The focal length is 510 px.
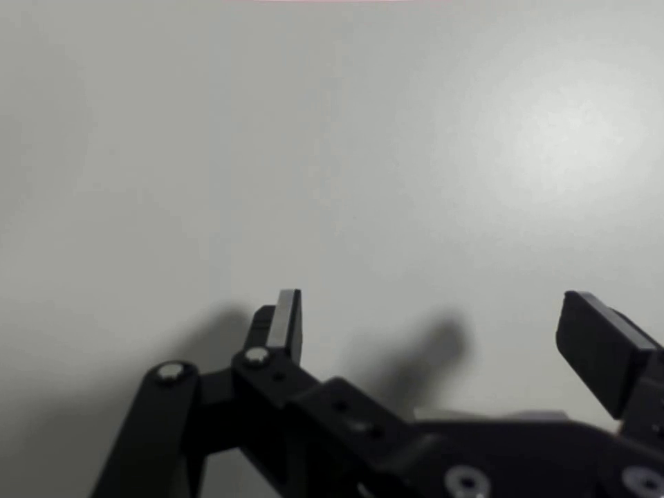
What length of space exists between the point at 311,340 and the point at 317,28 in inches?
4.77

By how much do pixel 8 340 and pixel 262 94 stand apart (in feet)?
0.423

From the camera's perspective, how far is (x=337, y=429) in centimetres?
8.4

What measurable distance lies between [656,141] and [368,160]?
12.6cm

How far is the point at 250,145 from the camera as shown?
195 millimetres

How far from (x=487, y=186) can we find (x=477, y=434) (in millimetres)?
138

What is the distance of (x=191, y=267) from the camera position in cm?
19.3

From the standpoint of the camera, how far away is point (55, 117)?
0.186m

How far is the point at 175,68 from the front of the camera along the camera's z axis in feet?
0.627

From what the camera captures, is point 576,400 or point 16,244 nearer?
point 16,244

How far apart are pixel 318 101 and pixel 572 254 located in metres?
0.122

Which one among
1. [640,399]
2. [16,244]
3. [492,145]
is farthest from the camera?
[492,145]

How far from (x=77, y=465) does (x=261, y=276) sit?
0.316ft

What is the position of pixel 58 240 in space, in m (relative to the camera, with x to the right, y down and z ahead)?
(-0.099, -0.003, 0.187)

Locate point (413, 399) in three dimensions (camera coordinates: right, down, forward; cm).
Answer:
(3.3, 6.1, 20.3)

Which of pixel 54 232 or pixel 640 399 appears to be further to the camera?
pixel 54 232

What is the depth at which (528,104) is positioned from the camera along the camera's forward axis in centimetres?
20.8

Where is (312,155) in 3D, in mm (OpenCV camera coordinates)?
(-7, -36, 198)

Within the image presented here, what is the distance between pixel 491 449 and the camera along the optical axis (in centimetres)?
8.2

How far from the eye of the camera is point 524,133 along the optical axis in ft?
0.681

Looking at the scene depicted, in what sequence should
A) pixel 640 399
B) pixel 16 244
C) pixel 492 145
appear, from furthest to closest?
pixel 492 145, pixel 16 244, pixel 640 399

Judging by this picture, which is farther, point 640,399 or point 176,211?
point 176,211

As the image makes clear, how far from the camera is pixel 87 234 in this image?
0.617 ft
